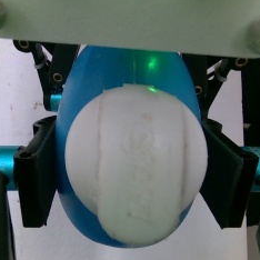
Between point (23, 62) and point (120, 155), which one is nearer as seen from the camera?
point (120, 155)

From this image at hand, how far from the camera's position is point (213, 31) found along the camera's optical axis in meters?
0.063

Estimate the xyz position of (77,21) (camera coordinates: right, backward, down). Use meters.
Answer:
(-0.014, -0.061, -0.028)

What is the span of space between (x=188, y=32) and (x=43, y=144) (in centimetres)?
5.6

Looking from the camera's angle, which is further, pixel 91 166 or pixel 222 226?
pixel 222 226

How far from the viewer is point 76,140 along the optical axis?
7.0 centimetres

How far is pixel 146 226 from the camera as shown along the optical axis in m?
0.065

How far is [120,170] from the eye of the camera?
0.062 metres

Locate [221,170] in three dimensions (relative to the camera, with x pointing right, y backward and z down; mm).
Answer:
(32, -88, 14)

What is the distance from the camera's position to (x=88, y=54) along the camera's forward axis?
87 millimetres

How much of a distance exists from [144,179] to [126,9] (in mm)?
43

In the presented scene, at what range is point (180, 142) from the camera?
2.53 inches

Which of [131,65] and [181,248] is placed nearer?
[131,65]

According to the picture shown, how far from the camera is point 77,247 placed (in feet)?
0.909

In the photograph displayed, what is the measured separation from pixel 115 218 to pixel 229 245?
10.89 inches

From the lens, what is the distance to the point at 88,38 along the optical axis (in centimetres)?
6.3

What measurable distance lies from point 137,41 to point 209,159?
0.059 metres
